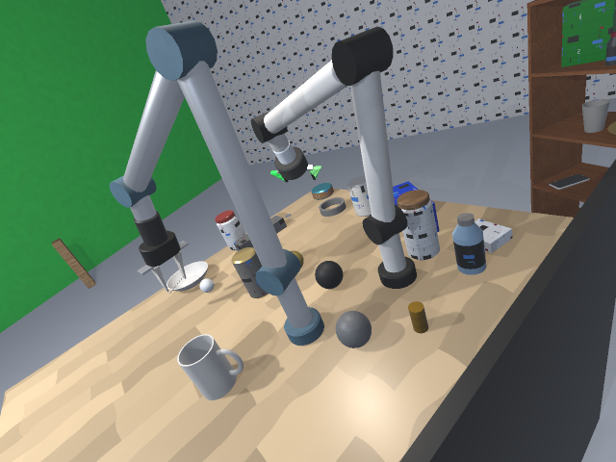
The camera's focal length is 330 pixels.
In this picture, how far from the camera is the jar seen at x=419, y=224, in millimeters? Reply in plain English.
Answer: From the lens, the jar seen at x=419, y=224 is about 705 millimetres away.
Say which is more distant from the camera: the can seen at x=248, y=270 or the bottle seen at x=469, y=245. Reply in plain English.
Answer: Between the can seen at x=248, y=270 and the bottle seen at x=469, y=245, the more distant from the lens is the can.
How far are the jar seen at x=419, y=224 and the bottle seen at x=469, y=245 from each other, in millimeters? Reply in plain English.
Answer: The jar seen at x=419, y=224 and the bottle seen at x=469, y=245 sit about 110 millimetres from each other.
